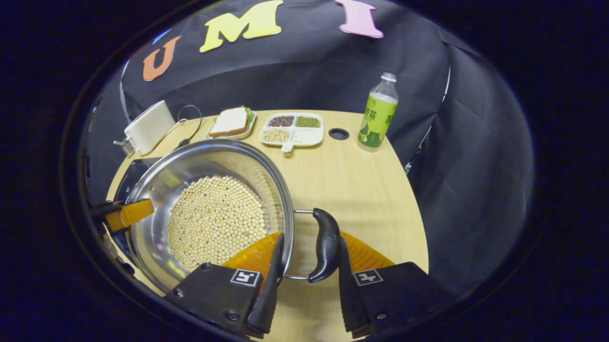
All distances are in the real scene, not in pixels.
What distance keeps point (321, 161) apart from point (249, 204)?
7.33 inches

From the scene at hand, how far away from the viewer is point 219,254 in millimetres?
152

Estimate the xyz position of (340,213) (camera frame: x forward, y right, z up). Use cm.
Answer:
(24.6, 5.9, -7.5)

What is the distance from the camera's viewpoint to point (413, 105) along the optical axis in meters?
0.489

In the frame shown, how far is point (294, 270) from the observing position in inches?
7.14

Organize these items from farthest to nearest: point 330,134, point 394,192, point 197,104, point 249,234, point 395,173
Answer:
1. point 197,104
2. point 330,134
3. point 395,173
4. point 394,192
5. point 249,234

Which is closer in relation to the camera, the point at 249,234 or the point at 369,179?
the point at 249,234

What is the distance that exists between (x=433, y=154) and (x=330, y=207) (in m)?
0.695

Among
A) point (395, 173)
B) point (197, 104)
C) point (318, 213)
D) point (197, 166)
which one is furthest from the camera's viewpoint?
point (197, 104)

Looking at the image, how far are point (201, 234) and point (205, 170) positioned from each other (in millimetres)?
121

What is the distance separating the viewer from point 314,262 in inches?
7.53

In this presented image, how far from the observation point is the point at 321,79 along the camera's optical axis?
0.475 metres

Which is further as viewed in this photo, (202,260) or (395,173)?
(395,173)

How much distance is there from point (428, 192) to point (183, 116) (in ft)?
4.279

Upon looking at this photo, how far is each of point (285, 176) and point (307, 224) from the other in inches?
4.68

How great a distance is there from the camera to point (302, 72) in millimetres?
452

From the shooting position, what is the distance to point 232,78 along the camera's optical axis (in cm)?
44.3

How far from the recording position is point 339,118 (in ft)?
1.485

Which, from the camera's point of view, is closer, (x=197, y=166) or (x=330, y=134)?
(x=197, y=166)

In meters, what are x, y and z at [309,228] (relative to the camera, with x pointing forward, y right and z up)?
(0.229, 0.006, -0.097)

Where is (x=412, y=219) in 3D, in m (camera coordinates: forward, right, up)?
(0.229, 0.205, -0.098)

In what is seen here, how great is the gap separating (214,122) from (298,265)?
46.7 centimetres

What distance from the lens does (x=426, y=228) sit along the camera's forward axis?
568 mm
